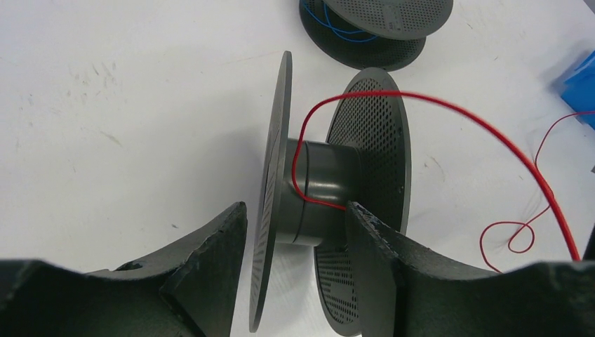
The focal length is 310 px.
Which side of the gripper, from the camera's view, would a correct description put the perforated flange located at <368, 126> on, right or left?
(A) left (B) right
=> B
As the camera sees it, are both 'the gripper isn't left of the perforated flange located at <368, 126>' and 'the perforated flange located at <368, 126> isn't right of the gripper' true?
(A) yes (B) no
=> B
